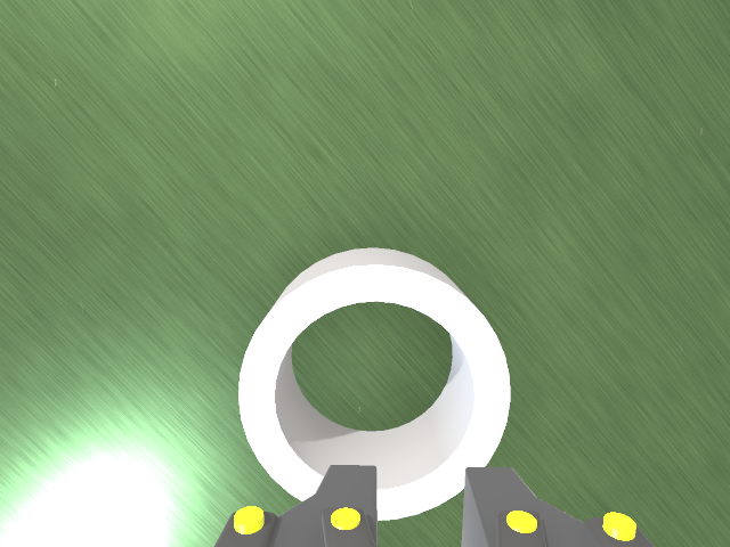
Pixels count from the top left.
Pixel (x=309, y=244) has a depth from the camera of 23 cm.
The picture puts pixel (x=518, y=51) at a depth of 22 cm.
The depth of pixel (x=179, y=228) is 23 cm.
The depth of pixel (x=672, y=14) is 22 cm.
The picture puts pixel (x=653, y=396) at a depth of 25 cm.
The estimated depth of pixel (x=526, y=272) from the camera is 24 cm.
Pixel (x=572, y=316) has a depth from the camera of 24 cm.
